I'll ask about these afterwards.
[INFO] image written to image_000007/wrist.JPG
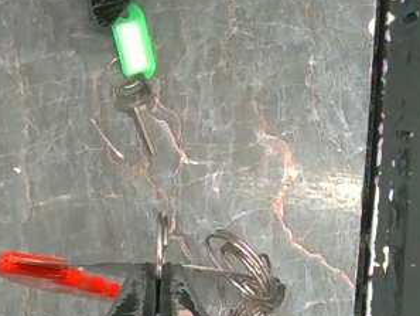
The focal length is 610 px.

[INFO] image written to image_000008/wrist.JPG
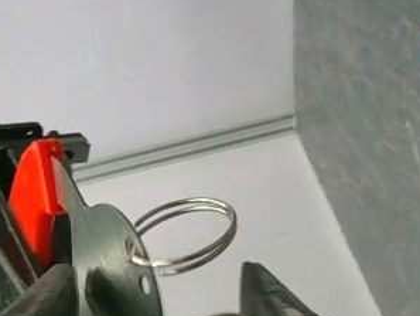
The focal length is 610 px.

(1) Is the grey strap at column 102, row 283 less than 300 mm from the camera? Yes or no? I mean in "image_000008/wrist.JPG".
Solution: Yes
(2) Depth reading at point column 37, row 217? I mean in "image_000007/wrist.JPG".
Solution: 367 mm
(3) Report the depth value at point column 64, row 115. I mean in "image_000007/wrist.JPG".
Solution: 385 mm
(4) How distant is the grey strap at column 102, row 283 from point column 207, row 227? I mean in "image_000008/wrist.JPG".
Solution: 853 mm
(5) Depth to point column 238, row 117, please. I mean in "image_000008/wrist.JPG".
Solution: 1084 mm
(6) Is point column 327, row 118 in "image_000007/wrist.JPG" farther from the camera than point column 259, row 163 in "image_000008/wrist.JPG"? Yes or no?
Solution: No
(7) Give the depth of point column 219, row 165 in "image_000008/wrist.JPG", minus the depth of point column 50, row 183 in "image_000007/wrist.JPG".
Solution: 704 mm
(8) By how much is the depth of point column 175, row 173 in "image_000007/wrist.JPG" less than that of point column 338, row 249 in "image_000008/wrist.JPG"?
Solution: 556 mm
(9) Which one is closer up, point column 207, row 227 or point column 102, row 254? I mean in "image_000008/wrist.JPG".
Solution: Point column 102, row 254
